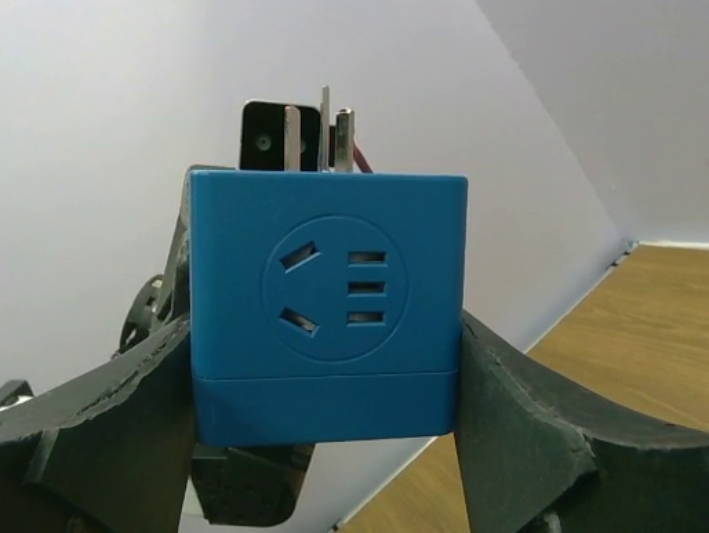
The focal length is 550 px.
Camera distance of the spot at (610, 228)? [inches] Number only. 36.4
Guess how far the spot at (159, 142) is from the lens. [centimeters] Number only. 69.6
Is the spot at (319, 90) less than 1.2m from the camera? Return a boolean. true
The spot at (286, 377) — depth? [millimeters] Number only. 118
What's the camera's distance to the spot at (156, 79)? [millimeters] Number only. 688
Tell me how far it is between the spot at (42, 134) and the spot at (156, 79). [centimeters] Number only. 15.5
